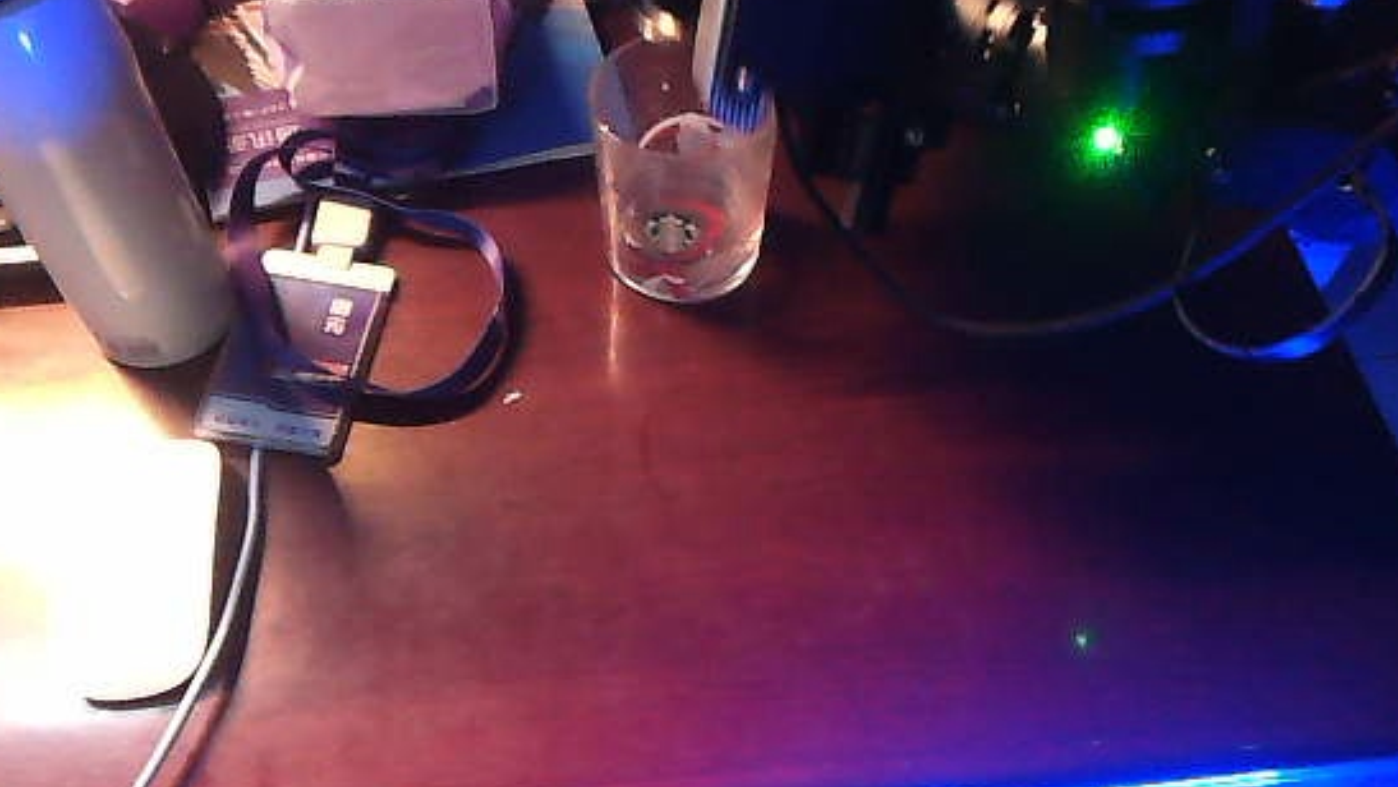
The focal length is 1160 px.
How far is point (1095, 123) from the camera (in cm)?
38.0
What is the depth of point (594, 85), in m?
0.479
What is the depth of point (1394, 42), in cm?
33.6
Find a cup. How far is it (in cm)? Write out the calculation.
Position in the image: (678, 175)
Endpoints: (599, 172), (770, 172)
Span in pixels = 770 - 599 = 171 px
Physical span ~ 7.2 cm
Depth = focal length * physical span / span in pixels = 1160 * 7.2 / 171 = 48.8 cm
